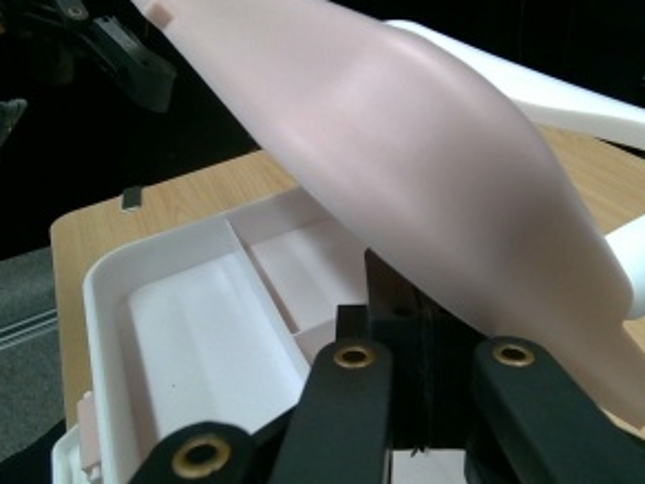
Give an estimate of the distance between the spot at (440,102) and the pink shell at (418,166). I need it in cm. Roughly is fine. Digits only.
1
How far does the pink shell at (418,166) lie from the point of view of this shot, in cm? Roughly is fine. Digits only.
7
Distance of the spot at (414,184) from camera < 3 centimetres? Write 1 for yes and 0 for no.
0
